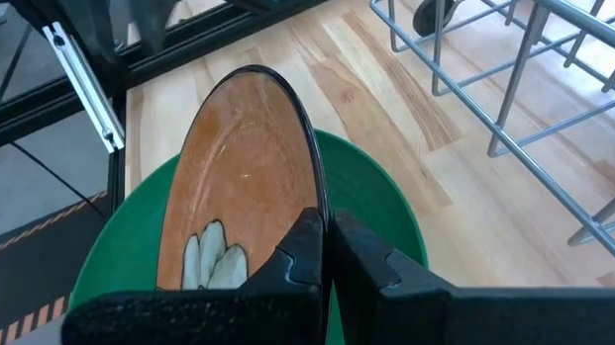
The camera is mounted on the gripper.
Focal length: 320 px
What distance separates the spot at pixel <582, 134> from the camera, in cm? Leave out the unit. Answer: 24.4
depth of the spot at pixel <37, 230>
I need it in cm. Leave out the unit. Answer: 150.0
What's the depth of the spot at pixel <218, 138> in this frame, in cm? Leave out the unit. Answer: 18.0
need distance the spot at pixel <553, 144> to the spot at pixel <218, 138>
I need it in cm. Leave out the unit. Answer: 24.8
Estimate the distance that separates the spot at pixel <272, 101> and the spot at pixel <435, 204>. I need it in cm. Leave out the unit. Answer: 16.2
